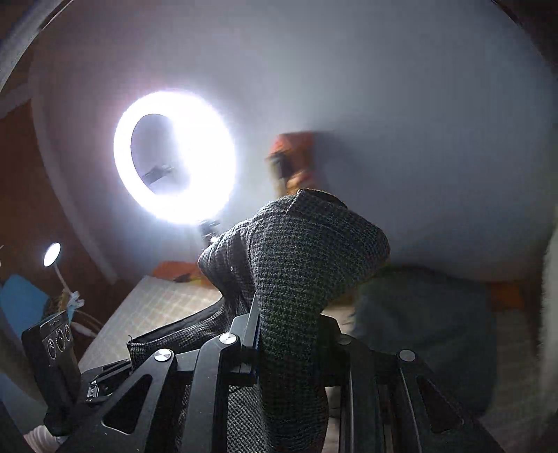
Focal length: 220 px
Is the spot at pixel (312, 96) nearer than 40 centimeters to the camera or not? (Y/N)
Y.
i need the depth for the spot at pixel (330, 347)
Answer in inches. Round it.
3 inches.
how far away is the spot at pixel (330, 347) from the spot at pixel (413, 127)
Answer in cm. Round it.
29 centimeters.
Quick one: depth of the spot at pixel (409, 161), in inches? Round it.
10 inches.
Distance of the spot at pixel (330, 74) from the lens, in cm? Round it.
22 centimeters.
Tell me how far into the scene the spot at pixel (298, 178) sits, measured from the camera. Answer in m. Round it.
0.29 meters.
